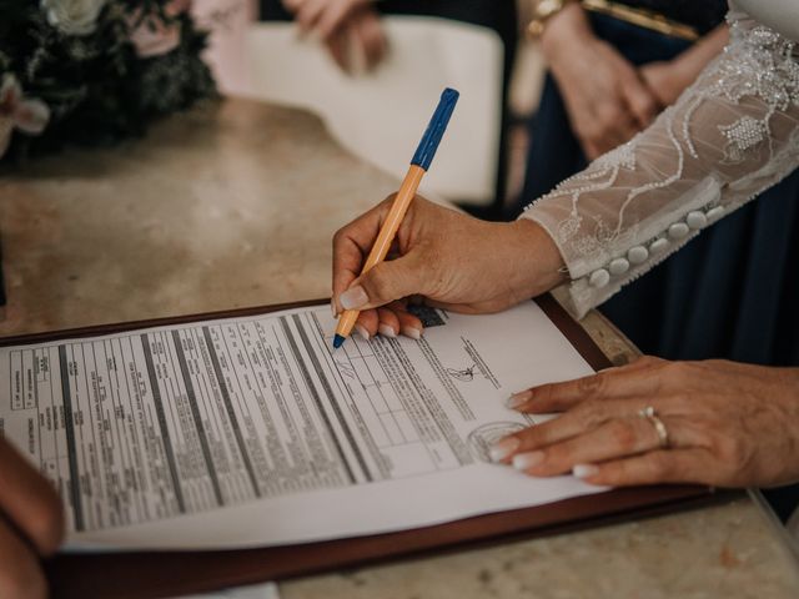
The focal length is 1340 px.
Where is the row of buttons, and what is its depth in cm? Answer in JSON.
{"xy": [654, 246], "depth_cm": 79.1}
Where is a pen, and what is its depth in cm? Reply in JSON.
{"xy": [403, 200], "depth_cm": 72.9}
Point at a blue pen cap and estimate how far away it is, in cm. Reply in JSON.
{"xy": [436, 129], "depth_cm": 72.9}
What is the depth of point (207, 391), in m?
0.661
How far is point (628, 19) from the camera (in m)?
1.064
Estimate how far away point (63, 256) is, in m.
0.818
